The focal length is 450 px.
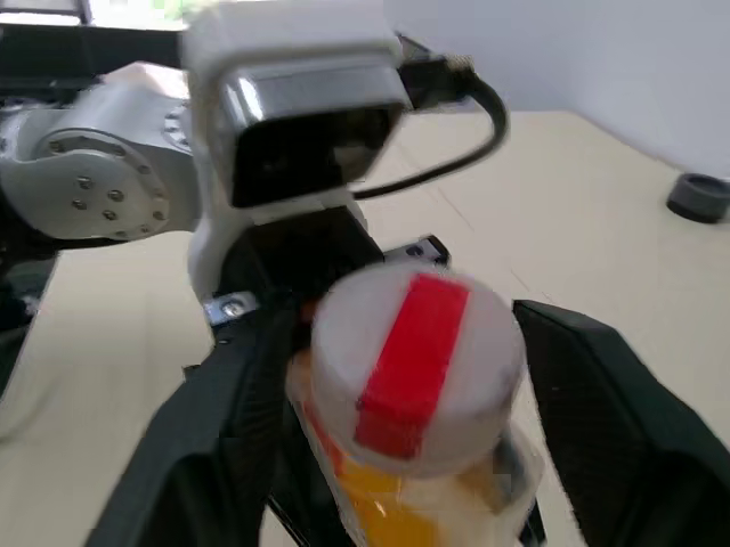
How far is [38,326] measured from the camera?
1.016 feet

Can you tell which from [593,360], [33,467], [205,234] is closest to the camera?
[593,360]

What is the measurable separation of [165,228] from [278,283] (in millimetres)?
99

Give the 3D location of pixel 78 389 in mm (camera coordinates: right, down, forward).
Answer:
(-171, 71, 273)

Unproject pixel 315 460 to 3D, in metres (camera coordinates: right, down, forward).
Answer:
(-0.010, 0.043, 0.103)

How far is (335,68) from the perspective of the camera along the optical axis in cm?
9.0

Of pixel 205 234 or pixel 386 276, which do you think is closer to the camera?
pixel 386 276

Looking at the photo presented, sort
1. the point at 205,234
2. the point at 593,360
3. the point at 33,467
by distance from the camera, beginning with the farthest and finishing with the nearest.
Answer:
the point at 33,467, the point at 205,234, the point at 593,360

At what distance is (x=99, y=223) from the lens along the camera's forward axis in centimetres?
18.6

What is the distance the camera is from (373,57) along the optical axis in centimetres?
9.3

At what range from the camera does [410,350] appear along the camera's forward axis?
0.08 m

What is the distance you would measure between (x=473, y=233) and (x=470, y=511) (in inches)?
14.63

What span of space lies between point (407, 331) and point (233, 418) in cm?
3.3

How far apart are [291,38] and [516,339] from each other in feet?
0.23

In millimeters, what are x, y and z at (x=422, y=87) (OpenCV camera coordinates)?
(16, -46, 112)

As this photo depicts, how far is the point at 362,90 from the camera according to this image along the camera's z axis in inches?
3.57

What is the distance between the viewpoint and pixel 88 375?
281 millimetres

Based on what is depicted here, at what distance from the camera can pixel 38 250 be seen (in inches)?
8.07

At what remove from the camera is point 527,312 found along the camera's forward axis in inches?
3.83

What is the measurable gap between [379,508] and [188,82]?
9.6cm

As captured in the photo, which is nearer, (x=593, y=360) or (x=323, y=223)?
(x=593, y=360)

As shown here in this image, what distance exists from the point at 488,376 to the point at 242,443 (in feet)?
0.13

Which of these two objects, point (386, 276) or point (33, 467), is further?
point (33, 467)
